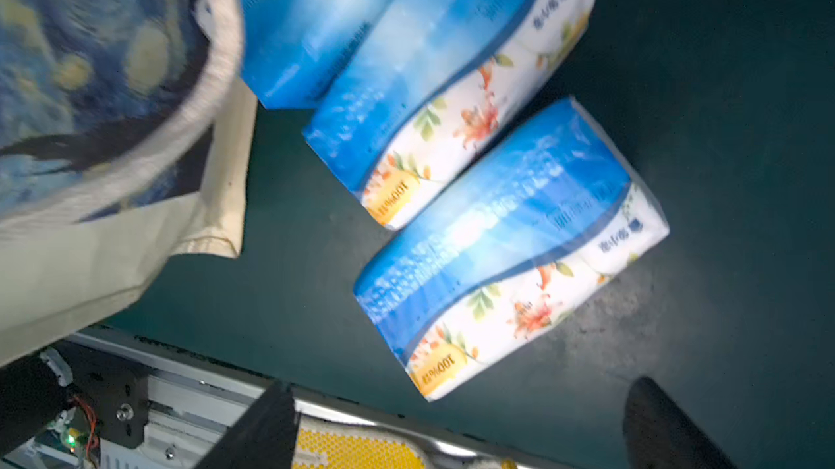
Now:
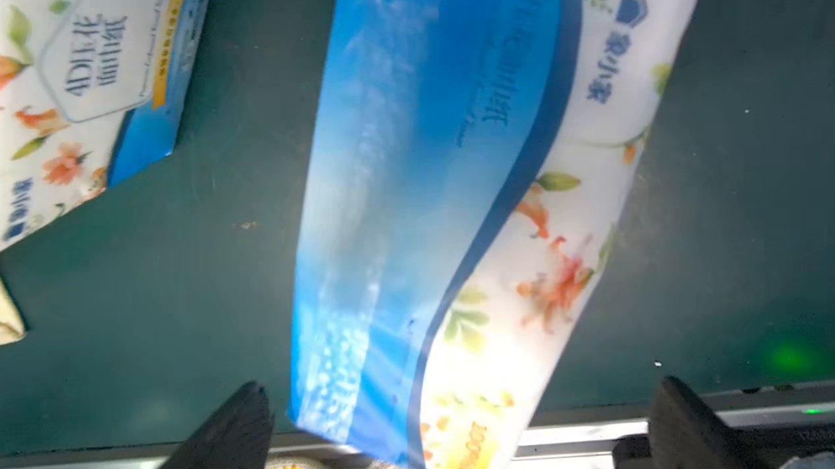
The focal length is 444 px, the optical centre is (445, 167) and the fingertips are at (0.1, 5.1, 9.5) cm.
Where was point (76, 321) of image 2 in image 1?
[256, 265]
